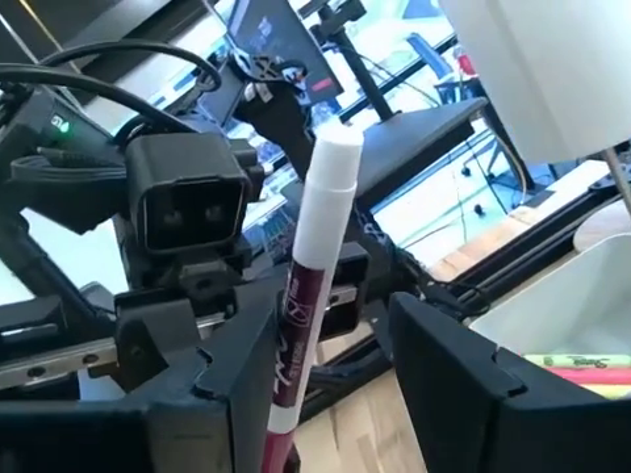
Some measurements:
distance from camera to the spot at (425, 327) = 8 centimeters
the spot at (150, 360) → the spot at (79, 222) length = 10 centimeters
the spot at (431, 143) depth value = 94 centimeters
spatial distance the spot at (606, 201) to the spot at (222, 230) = 62 centimeters
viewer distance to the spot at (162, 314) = 17 centimeters
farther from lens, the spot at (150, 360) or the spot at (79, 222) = The spot at (79, 222)
